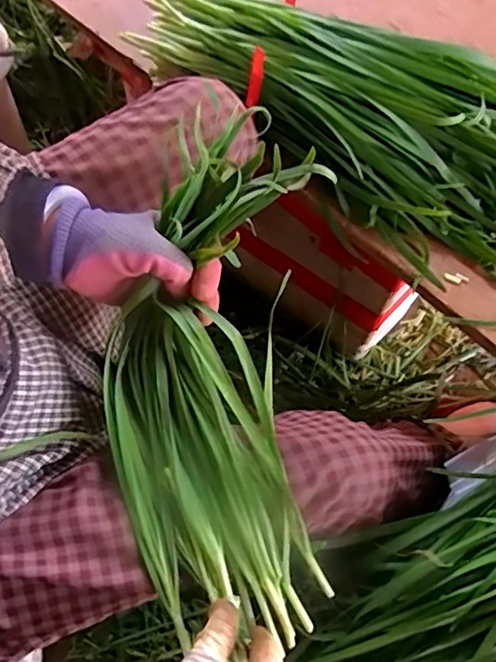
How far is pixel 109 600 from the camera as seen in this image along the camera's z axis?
0.361 metres

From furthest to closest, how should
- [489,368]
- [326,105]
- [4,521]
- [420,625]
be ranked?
[489,368] > [326,105] > [420,625] > [4,521]

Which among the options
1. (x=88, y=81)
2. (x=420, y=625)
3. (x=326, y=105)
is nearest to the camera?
(x=420, y=625)

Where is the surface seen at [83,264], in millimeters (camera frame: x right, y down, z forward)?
(-120, -47, 366)

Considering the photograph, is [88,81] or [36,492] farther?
[88,81]

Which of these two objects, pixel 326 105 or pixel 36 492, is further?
pixel 326 105

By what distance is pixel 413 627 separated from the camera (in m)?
0.392

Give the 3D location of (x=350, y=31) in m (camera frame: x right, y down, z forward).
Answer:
(0.094, -0.280, 0.500)

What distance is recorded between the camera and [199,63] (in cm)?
50.0

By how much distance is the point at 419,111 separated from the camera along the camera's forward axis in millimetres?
473

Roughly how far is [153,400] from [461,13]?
2.069ft

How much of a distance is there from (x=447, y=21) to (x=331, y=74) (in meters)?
0.308

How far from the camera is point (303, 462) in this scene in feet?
1.265

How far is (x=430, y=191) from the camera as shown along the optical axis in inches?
18.96

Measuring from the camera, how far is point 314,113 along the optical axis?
472 millimetres

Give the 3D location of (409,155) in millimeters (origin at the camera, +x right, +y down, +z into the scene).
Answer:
(145, -157, 477)

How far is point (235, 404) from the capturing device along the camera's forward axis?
349 millimetres

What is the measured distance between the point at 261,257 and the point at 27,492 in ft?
1.717

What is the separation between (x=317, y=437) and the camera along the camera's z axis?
1.321 feet

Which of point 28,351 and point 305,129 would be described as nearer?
point 28,351

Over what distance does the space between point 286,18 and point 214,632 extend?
522mm

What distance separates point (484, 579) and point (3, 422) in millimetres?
370

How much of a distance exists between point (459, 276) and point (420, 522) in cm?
21.8
